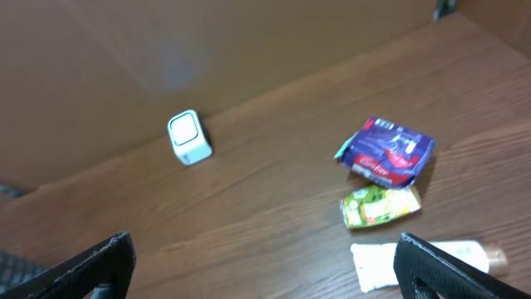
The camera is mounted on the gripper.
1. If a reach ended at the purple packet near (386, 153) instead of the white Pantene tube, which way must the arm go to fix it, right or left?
Right
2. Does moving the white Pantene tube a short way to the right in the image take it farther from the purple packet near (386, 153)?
Yes
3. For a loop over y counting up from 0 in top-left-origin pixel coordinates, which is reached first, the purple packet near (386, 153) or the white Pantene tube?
The purple packet
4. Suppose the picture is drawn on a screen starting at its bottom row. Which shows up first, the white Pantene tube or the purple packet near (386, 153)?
The white Pantene tube
